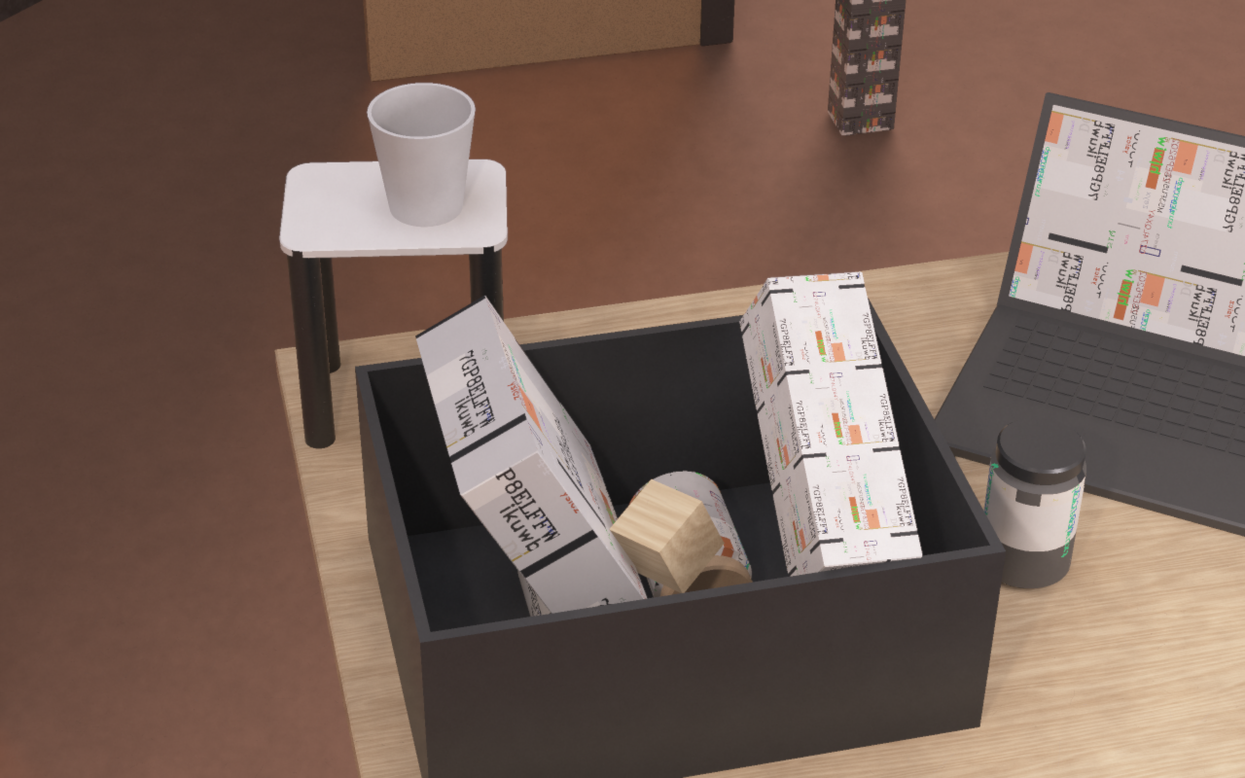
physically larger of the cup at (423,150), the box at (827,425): the box
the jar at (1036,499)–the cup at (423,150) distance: 2 ft
